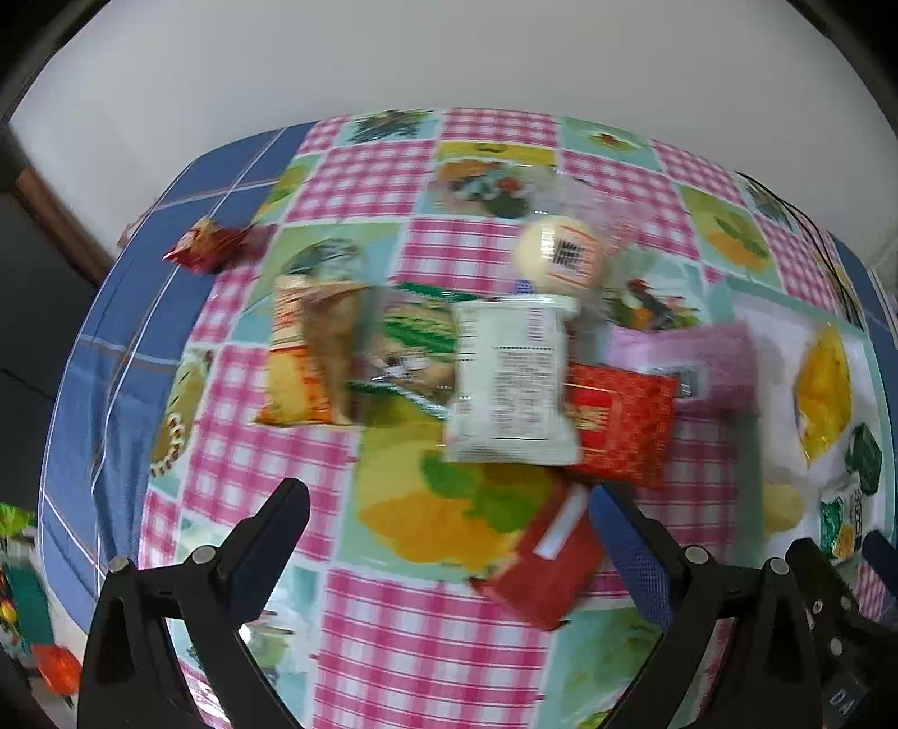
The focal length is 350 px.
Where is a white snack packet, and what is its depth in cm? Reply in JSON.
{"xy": [506, 416], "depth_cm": 15.6}
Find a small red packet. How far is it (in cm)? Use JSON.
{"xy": [622, 411], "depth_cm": 15.5}
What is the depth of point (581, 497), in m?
0.148
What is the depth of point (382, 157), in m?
0.283
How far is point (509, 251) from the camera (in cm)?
22.9
